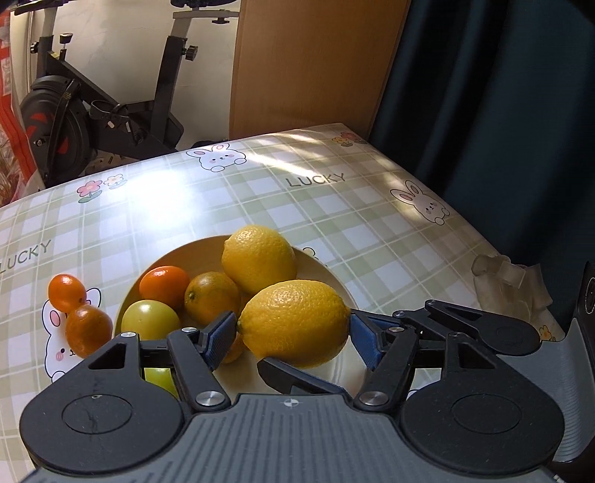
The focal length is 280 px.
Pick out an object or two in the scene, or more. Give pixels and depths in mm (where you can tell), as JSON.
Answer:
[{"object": "crumpled clear plastic wrap", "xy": [510, 286]}, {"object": "cream bowl", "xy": [327, 271], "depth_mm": 241}, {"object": "dark curtain", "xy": [502, 93], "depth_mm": 271}, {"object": "tangerine", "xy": [164, 284], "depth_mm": 194}, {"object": "wooden panel", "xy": [309, 63], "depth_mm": 452}, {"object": "green fruit", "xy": [151, 320], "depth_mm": 166}]

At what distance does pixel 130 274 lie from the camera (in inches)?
9.24

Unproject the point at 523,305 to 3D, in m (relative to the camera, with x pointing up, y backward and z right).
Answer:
(-0.064, -0.237, 0.270)

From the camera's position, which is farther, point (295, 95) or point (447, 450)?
point (295, 95)

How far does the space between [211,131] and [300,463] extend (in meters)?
1.350

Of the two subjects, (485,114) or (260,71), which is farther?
(260,71)

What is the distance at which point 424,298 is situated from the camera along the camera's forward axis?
268mm

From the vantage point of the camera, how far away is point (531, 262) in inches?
13.06

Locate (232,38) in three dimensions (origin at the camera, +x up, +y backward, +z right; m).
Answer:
(0.889, -0.894, -0.249)

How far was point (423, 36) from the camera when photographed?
36.3 cm

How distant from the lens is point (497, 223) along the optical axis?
14.16 inches

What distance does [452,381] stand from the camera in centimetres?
5.9

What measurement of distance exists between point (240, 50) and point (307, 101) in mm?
177

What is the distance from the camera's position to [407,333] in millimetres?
97

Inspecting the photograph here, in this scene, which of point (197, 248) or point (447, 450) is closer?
point (447, 450)

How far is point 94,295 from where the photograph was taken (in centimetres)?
21.1

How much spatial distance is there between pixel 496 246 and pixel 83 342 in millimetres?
542

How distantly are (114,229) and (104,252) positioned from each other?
0.034 m
